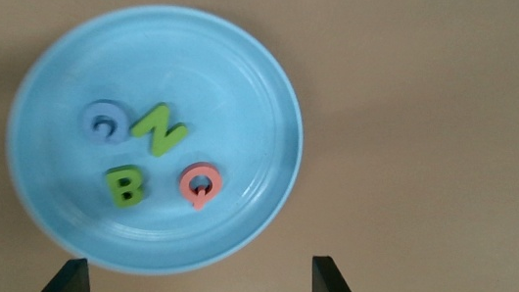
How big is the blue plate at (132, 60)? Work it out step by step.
Actual size ≈ 19.5 cm
Edge pixels: (7, 140), (302, 140)
Apparent size = 302 - 7 = 295 px
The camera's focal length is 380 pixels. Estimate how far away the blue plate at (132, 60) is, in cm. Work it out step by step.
Depth = focal length · actual size / apparent size = 380 · 19.5 / 295 = 25.1 cm
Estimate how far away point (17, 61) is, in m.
0.244
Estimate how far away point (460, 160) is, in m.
0.339
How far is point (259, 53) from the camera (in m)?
0.250
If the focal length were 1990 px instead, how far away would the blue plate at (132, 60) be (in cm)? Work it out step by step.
Depth = focal length · actual size / apparent size = 1990 · 19.5 / 295 = 131.5 cm
